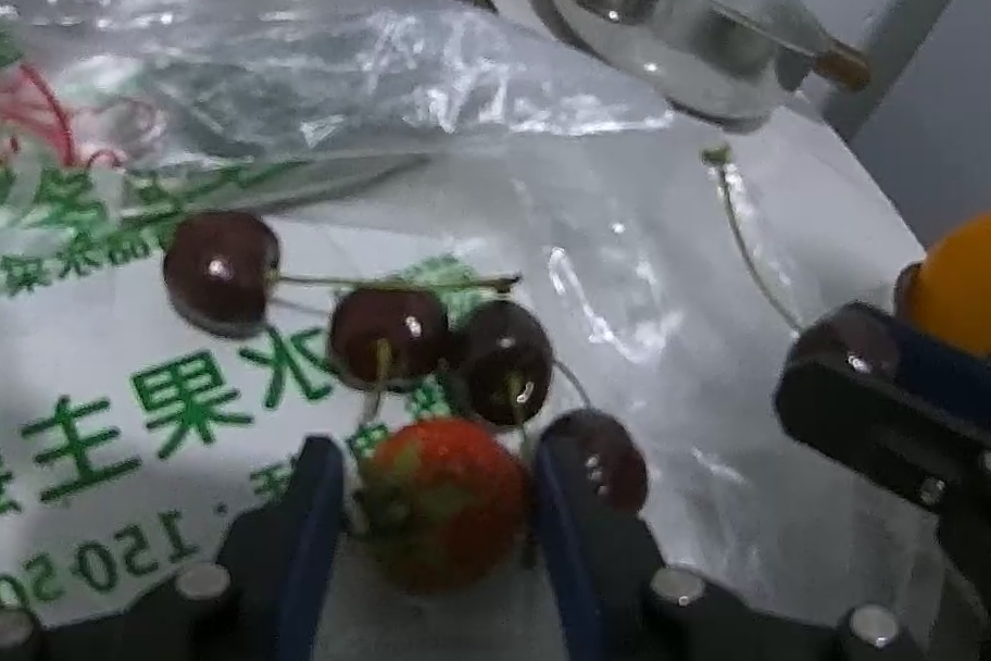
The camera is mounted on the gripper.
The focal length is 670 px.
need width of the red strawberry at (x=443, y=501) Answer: 33 mm
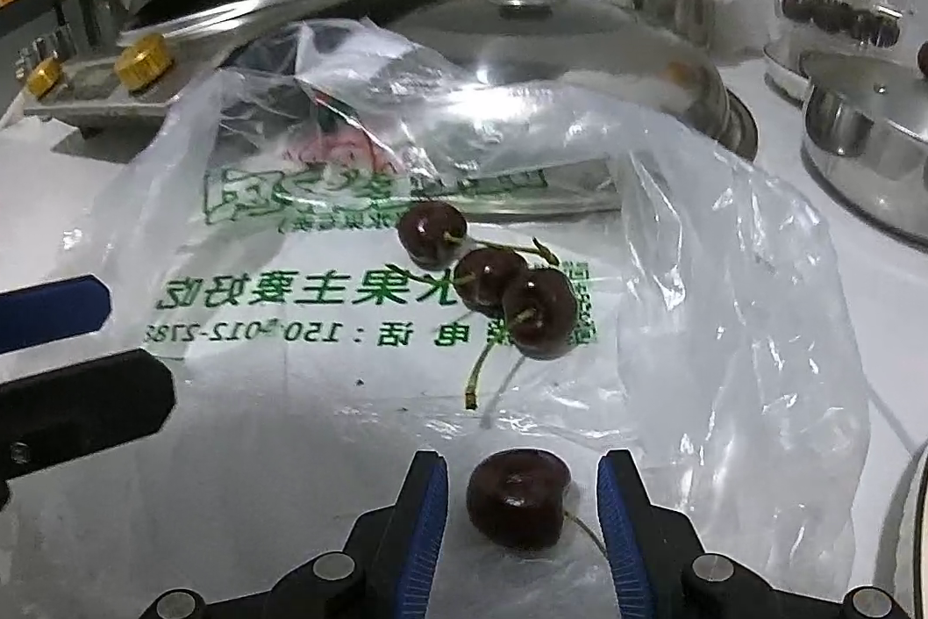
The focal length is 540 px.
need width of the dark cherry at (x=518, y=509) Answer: 26 mm
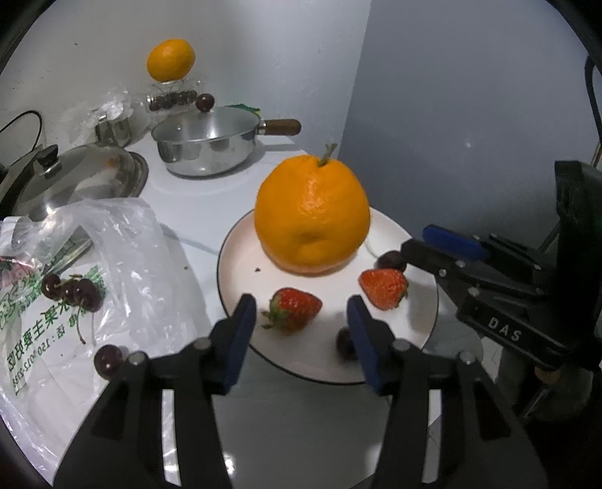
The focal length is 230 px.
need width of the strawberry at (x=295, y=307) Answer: 34 mm
